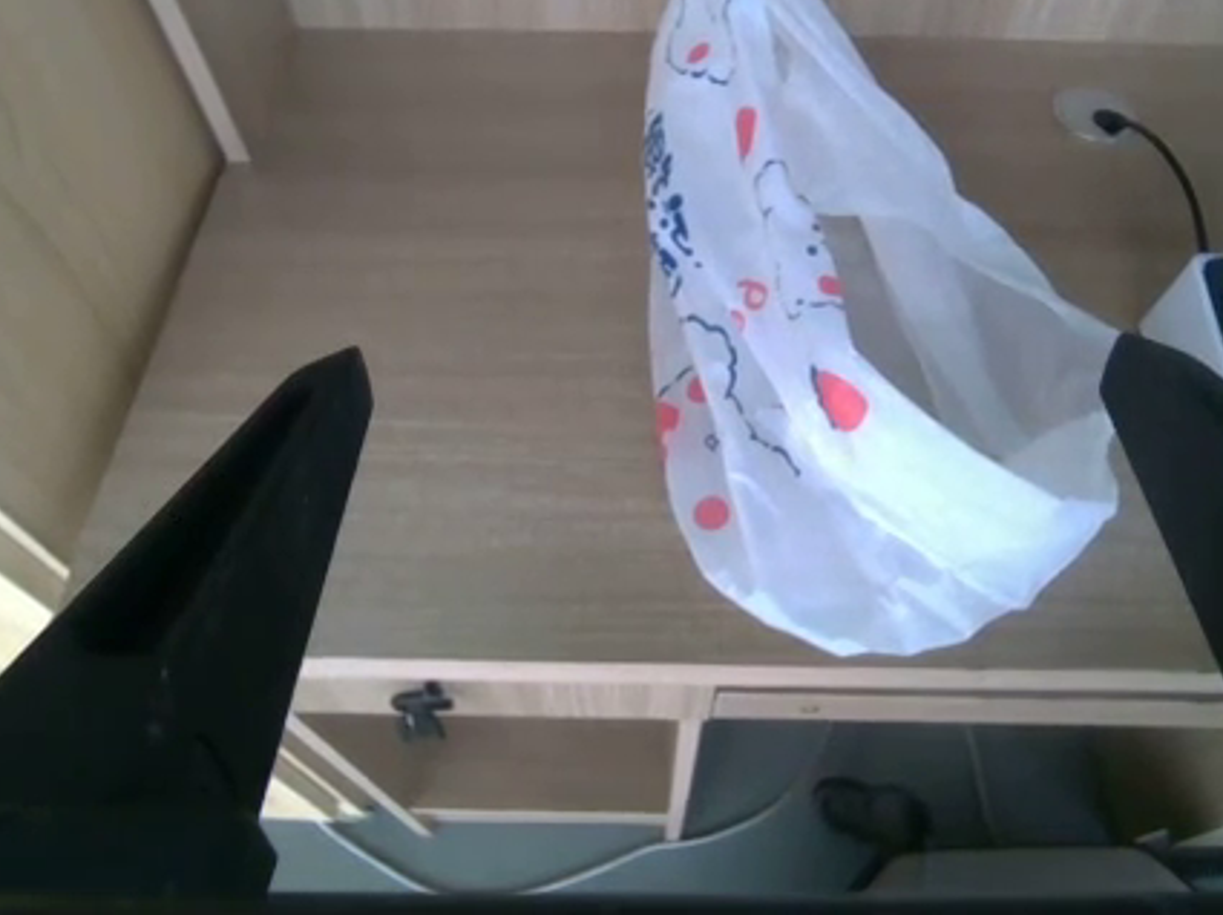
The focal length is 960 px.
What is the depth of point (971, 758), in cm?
111.1
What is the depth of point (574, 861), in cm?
104.6
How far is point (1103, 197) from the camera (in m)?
0.616
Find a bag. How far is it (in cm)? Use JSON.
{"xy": [890, 536], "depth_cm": 40.9}
